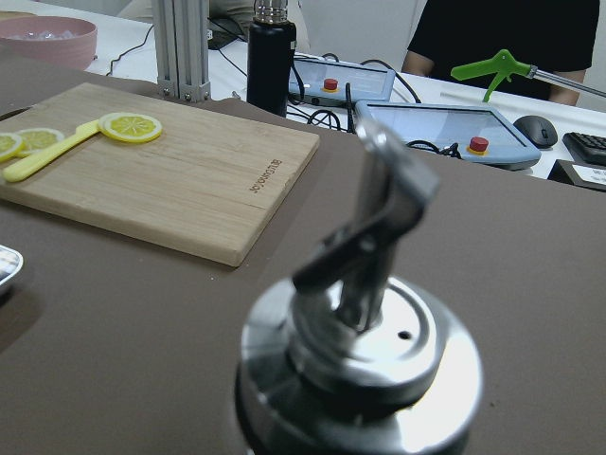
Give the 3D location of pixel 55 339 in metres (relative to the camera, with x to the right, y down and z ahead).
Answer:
(-0.158, 0.072, 0.278)

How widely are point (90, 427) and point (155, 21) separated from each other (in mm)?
489

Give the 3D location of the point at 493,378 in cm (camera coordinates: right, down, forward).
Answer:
(12.4, 10.0, 28.6)

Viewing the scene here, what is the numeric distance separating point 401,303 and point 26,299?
273mm

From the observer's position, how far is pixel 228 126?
0.519 metres

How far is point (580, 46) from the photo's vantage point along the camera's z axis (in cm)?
117.3

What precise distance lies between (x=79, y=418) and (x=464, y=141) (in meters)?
0.722

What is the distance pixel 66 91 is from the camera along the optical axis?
0.556m

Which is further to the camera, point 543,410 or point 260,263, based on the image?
point 260,263

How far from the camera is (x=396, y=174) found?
0.107 meters

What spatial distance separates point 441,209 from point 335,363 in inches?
13.66

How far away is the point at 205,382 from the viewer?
0.264 meters

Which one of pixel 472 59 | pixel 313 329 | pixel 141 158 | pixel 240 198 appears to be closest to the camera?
pixel 313 329

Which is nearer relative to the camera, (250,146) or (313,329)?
(313,329)

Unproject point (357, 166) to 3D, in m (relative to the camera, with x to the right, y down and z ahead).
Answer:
(0.061, -0.069, 0.502)

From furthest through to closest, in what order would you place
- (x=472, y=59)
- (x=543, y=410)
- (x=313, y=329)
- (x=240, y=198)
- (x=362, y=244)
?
1. (x=472, y=59)
2. (x=240, y=198)
3. (x=543, y=410)
4. (x=313, y=329)
5. (x=362, y=244)

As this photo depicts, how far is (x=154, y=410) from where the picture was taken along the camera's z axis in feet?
0.810

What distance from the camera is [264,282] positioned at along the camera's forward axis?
0.337m

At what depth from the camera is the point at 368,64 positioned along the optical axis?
1.178 metres

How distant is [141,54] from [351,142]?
0.784 meters

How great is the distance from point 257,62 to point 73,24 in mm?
509

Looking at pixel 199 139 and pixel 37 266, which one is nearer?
pixel 37 266

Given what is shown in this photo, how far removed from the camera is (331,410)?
12.9cm
